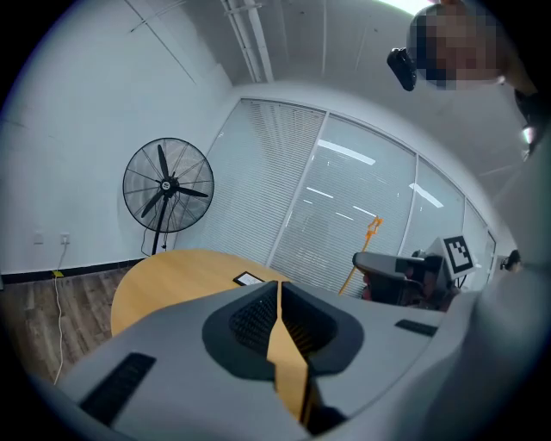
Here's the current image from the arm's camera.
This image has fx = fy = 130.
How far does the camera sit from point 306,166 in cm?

Depth: 110.5 centimetres.

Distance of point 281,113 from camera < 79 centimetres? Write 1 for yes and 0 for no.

0

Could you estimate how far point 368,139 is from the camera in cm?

It's roughly 103.4 centimetres from the lens.

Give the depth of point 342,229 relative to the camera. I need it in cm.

102.2 centimetres.

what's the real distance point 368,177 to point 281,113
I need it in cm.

Looks like 112.6 centimetres.

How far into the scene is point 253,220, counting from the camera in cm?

That's 114.8 centimetres.

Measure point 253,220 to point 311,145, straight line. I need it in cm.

~89.4 centimetres

